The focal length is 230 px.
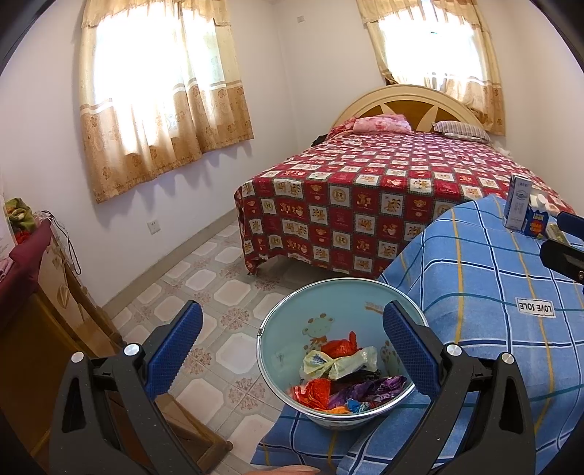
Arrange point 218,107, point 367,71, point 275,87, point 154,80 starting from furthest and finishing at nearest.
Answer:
1. point 275,87
2. point 367,71
3. point 218,107
4. point 154,80

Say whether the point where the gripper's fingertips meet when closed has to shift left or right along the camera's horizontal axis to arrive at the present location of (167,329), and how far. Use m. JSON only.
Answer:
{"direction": "left", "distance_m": 0.053}

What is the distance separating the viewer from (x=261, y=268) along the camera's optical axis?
54.44 inches

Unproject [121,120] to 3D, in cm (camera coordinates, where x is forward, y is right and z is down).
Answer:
(93.6, -105.3, -73.7)

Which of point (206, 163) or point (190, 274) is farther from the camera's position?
point (206, 163)

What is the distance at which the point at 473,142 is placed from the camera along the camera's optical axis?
1444 millimetres

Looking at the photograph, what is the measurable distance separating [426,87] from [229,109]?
206.8 cm

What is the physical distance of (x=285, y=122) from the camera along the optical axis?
8.370 feet

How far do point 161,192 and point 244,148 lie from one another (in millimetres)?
981

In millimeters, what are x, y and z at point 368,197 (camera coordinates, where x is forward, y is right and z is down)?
(750, 268, -152)

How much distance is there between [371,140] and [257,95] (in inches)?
52.33

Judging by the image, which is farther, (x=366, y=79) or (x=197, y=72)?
(x=366, y=79)

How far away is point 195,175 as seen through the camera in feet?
5.34

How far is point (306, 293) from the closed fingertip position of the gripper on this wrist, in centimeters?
21.3

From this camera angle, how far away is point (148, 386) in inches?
2.13

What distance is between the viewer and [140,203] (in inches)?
49.59

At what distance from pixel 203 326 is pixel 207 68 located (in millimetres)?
1953

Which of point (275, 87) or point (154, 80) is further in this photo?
point (275, 87)

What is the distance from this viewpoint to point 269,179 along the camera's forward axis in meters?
0.95

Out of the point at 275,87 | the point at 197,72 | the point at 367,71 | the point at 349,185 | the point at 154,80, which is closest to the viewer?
the point at 349,185

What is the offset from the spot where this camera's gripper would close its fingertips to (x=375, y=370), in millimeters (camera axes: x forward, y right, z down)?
(162, 131, 169)

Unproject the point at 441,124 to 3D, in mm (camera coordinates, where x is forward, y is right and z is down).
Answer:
(1677, 1501, -1164)

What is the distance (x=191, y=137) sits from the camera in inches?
55.28

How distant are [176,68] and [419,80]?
2.39 m

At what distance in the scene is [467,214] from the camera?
0.41 metres

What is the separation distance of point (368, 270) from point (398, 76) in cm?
231.4

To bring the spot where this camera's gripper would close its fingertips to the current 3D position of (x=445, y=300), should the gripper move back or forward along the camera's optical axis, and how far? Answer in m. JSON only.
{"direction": "forward", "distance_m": 0.117}
